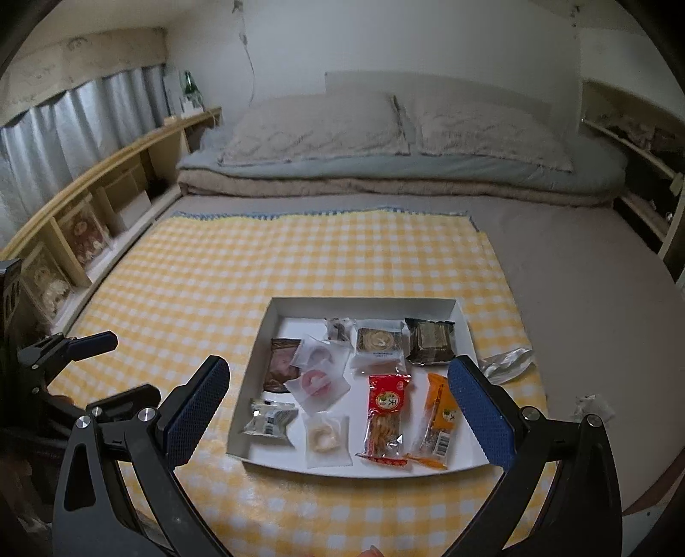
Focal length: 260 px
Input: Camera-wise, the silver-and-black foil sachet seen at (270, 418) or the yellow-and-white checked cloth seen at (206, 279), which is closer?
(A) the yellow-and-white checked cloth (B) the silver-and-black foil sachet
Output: B
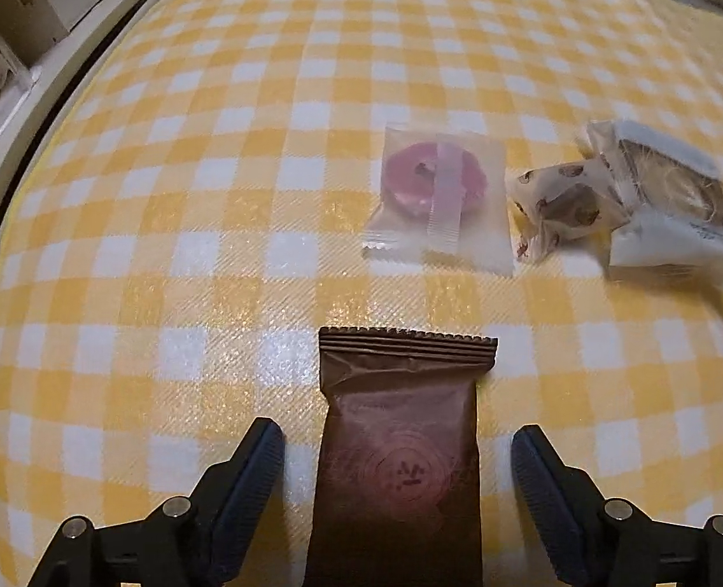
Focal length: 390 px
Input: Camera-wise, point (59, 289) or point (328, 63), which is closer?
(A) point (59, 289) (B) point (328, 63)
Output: A
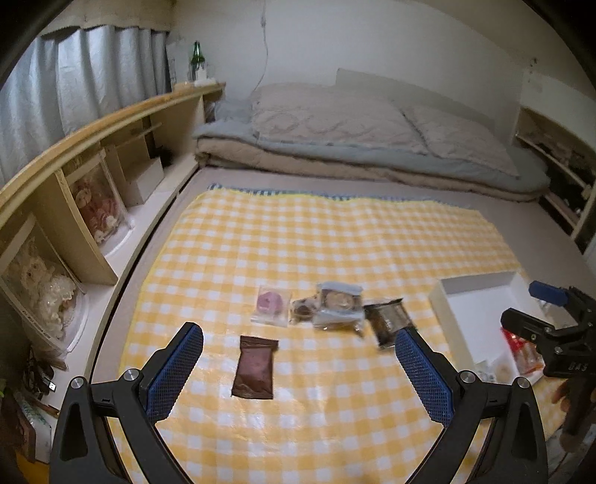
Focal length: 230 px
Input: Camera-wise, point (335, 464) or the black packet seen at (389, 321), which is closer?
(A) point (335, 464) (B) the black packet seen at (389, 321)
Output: A
